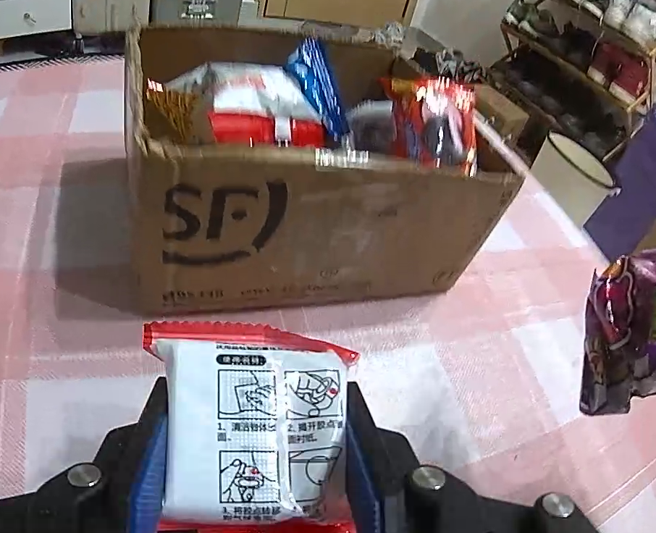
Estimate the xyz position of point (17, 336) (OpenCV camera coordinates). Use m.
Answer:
(-0.192, 0.044, 0.228)

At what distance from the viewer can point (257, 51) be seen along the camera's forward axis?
0.305 metres

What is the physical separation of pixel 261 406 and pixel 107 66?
546mm

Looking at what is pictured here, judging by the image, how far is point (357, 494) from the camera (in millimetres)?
86

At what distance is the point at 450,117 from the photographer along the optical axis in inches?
10.51

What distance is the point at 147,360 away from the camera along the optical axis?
25.0 centimetres

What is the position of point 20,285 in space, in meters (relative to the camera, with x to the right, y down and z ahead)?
(-0.207, 0.012, 0.251)

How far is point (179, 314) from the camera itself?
0.899ft

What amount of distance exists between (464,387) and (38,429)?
28.2 centimetres

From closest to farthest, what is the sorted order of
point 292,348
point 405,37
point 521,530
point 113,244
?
1. point 521,530
2. point 292,348
3. point 113,244
4. point 405,37

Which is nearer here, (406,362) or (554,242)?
(406,362)

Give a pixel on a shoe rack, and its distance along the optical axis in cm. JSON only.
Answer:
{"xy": [596, 19], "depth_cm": 139.9}

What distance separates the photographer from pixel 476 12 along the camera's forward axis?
226.9 cm

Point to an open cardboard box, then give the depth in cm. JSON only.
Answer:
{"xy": [306, 214], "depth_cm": 23.9}

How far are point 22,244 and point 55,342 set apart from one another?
9.3 centimetres

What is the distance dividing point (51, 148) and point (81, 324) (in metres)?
0.207

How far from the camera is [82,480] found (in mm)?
66

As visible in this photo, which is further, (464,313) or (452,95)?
(464,313)

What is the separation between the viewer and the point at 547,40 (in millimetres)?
1685
